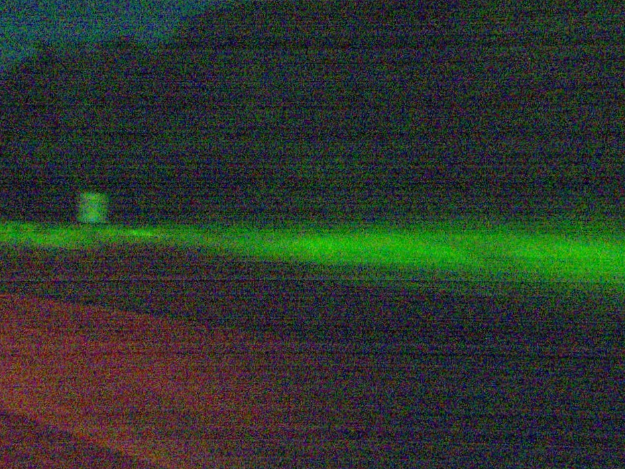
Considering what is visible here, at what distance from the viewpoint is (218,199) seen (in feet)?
125

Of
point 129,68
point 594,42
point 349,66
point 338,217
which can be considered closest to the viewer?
point 594,42

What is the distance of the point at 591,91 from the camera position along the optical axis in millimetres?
25409

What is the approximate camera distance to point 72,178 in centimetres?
3990

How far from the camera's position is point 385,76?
98.7ft

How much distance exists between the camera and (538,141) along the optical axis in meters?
26.7

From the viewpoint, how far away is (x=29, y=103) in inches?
1899

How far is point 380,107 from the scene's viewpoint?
2984cm

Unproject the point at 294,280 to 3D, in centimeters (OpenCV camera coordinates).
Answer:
(-46, 111, 1673)

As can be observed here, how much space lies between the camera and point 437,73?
33.5 m

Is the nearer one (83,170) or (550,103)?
(550,103)

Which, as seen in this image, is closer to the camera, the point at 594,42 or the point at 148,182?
the point at 594,42

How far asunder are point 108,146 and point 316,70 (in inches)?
786

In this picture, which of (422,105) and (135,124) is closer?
(422,105)

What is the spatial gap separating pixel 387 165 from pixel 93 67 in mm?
17303

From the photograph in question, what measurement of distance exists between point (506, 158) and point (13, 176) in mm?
36695

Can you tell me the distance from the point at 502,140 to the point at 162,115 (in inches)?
777

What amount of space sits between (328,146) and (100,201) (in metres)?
14.9

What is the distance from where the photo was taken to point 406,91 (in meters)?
29.8

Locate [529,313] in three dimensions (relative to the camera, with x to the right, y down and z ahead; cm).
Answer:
(95, 33, 309)

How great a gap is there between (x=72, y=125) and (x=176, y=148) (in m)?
11.8

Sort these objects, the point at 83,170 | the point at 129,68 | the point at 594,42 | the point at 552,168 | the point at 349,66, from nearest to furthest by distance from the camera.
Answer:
the point at 594,42
the point at 552,168
the point at 349,66
the point at 129,68
the point at 83,170

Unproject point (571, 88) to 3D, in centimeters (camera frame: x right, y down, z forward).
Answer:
(872, -486, 2333)
